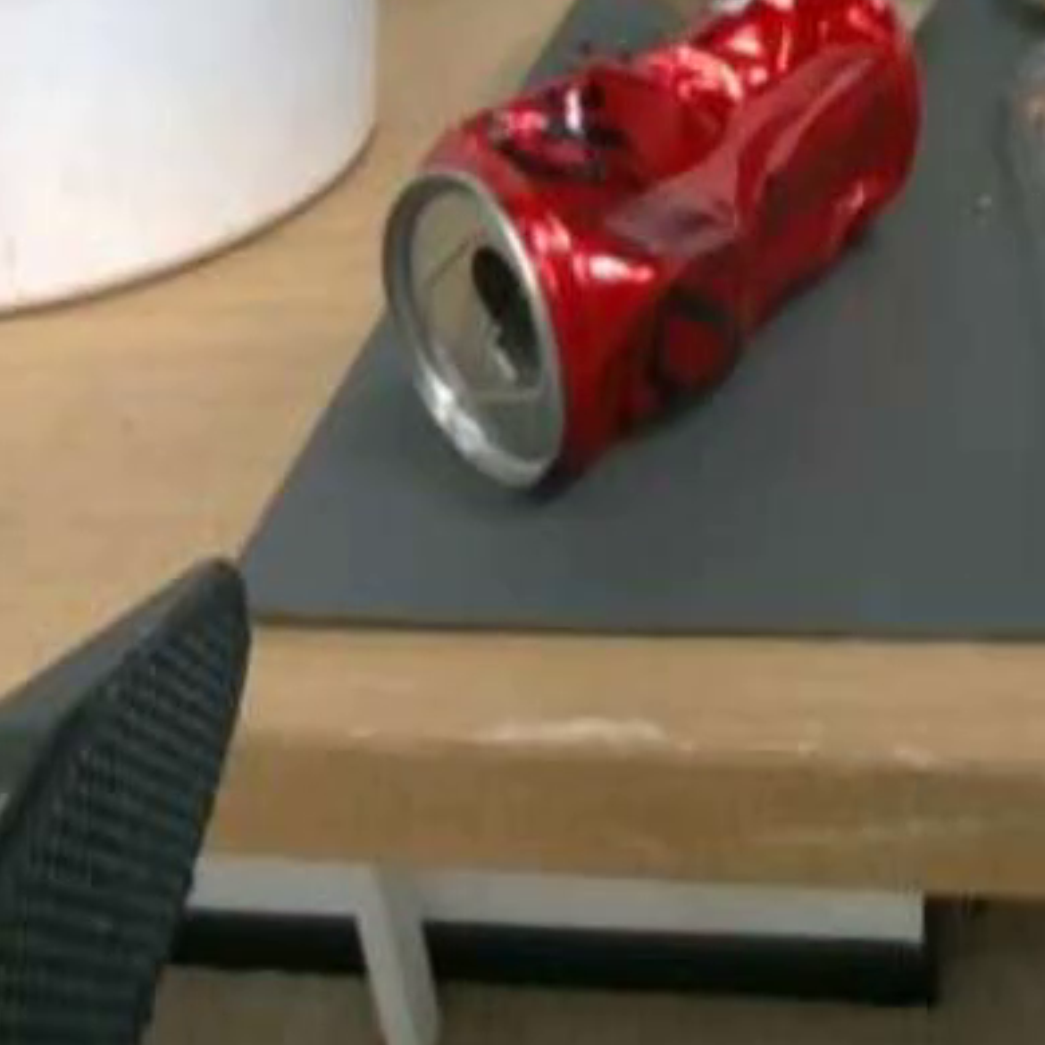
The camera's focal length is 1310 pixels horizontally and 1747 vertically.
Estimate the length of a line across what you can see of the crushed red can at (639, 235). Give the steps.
Real size ≈ 14.0 cm
Opposite edges: (408, 351), (920, 95)
Size in the image = √((920 − 408)² + (351 − 95)²) = 572 px
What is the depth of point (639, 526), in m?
0.274
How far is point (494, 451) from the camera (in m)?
0.283
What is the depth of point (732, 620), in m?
0.250
